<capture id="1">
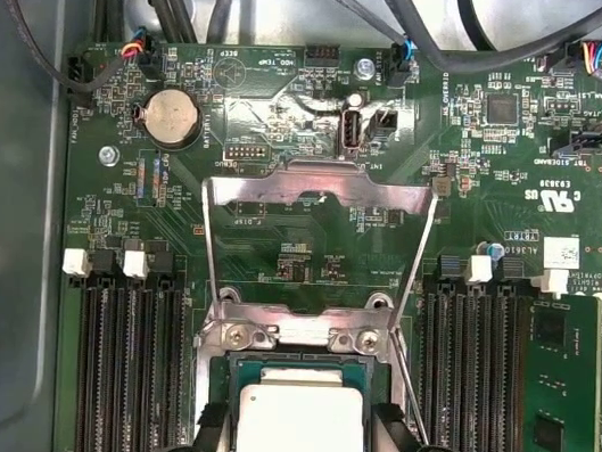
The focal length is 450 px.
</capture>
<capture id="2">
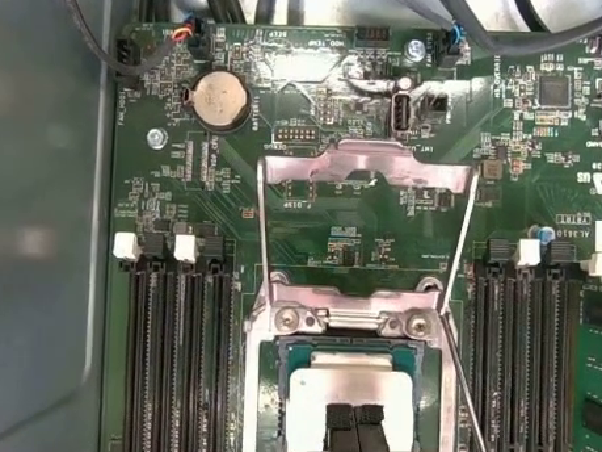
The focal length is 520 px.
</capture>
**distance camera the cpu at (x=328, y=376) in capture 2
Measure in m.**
0.177

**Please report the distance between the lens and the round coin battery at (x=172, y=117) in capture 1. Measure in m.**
0.163

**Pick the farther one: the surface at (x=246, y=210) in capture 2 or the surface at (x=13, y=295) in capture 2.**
surface at (x=246, y=210) in capture 2

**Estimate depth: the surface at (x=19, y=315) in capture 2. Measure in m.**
0.147

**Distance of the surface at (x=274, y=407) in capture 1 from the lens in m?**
0.153

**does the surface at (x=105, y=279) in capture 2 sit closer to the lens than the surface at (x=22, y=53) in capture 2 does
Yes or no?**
no

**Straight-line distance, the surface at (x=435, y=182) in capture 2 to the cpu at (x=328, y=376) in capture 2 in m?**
0.077

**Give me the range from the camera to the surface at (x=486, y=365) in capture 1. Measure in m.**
0.162

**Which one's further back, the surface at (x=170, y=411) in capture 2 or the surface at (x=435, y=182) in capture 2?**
surface at (x=170, y=411) in capture 2

